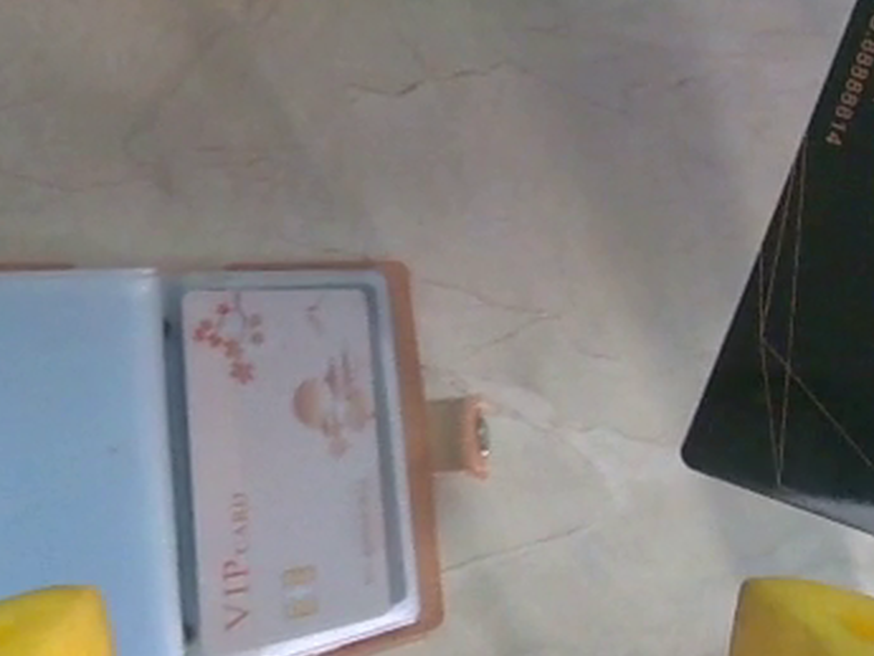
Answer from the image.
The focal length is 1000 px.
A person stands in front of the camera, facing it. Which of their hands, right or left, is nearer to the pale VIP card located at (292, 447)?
Right
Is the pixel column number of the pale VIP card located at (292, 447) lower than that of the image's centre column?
Yes
